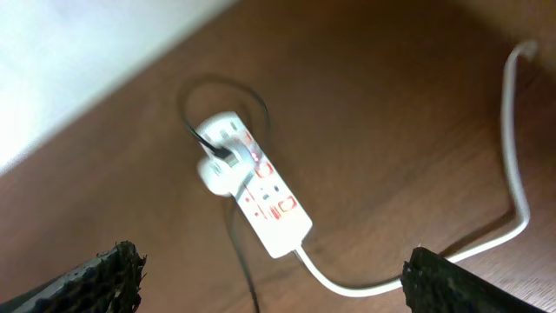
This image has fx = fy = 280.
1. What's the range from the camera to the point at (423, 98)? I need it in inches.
around 15.0 in
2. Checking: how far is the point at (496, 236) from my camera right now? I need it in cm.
around 32.4 cm
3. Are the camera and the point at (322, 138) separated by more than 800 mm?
no
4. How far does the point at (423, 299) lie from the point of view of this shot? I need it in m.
around 0.085 m
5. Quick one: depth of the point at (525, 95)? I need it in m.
around 0.358 m
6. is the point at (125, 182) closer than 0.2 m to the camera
no
